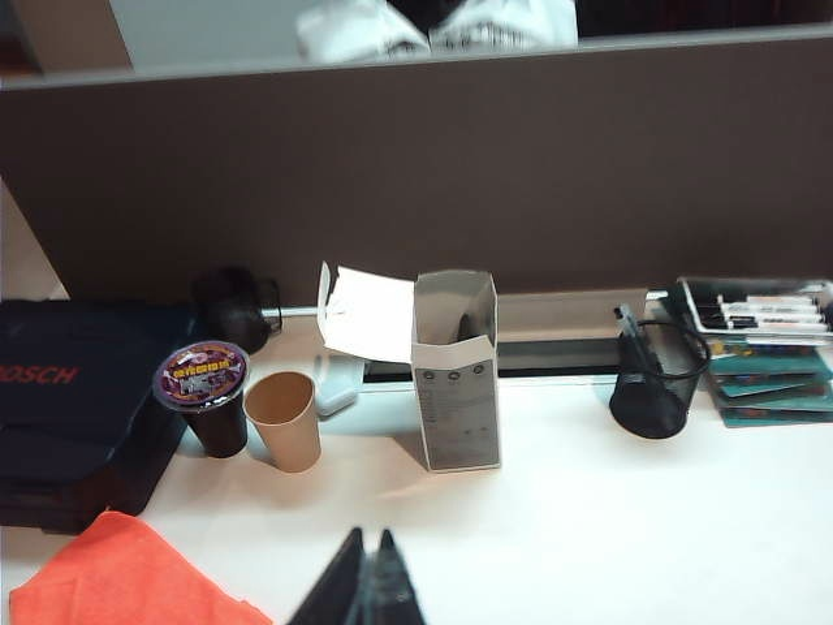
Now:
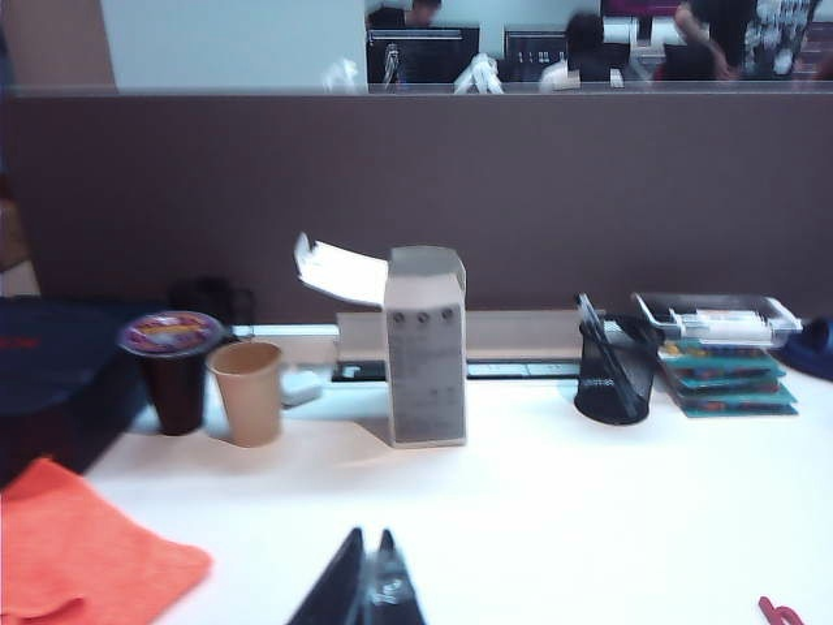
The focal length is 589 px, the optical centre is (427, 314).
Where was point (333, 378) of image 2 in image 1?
[366, 377]
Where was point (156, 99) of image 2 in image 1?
[147, 98]
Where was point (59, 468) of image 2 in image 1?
[122, 514]
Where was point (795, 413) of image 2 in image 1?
out of view
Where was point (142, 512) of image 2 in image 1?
[202, 556]
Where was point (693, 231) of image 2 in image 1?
[751, 205]
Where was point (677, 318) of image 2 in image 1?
[725, 310]
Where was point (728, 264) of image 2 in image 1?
[786, 236]
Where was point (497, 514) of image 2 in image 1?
[531, 560]
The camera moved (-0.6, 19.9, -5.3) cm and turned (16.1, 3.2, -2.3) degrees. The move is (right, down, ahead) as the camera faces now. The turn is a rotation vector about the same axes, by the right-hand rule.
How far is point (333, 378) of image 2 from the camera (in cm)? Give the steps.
Same point in image 1: (366, 377)
Lens distortion: small
With the camera's turn undone = (366, 377) rotated by (-16.1, -3.2, 2.3) degrees = (320, 552)
Parallax in y = 552 - 378 = 174 px
Pixels from centre = 552 - 314 = 238 px
Depth = (focal length * move down - pixels from centre * move ahead) / parallax = (589 * 19.9 - 238 * (-5.3)) / 174 = (11721.1 - (-1261.4)) / 174 = 12982.5 / 174 = 74.6 cm
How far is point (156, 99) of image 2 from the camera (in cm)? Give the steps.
Same point in image 1: (147, 98)
Lens distortion: small
With the camera's turn undone = (147, 98) rotated by (-16.1, -3.2, 2.3) degrees = (130, 258)
Parallax in y = 258 - 99 = 159 px
Pixels from centre = 258 - 314 = -56 px
Depth = (focal length * move down - pixels from centre * move ahead) / parallax = (589 * 19.9 - (-56) * (-5.3)) / 159 = (11721.1 - 296.8) / 159 = 11424.3 / 159 = 71.9 cm
